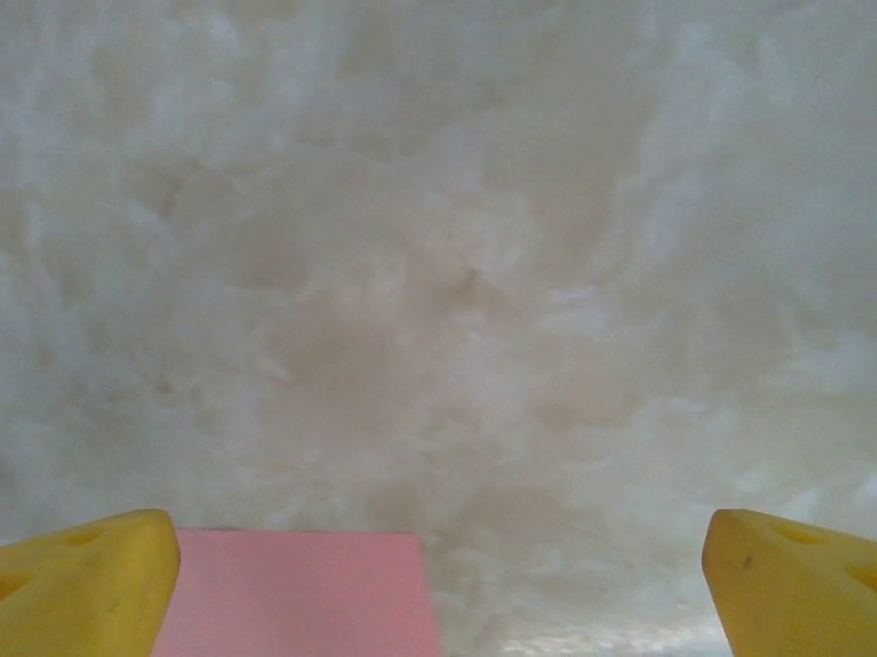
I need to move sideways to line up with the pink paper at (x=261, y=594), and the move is 0.075 m to the left.
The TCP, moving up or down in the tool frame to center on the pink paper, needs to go 0.123 m down.
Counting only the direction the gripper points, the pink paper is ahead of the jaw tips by 0.086 m.
